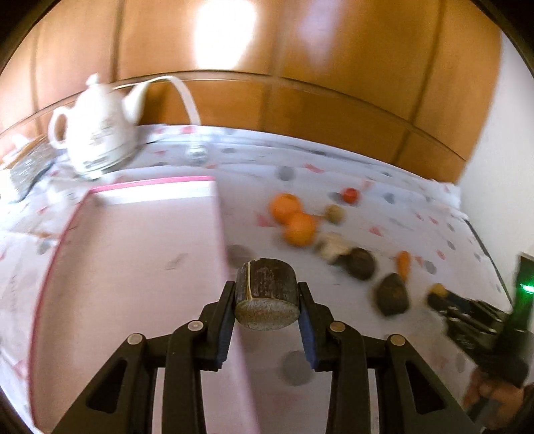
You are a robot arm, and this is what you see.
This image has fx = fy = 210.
Q: Ignore everything else; how wide is the dark cut chunk?
A: ~33 mm.
Q: Not the pixel distance, the real one: how far is the dark cut chunk at x=267, y=294 from the tray at x=133, y=254?
A: ~165 mm.
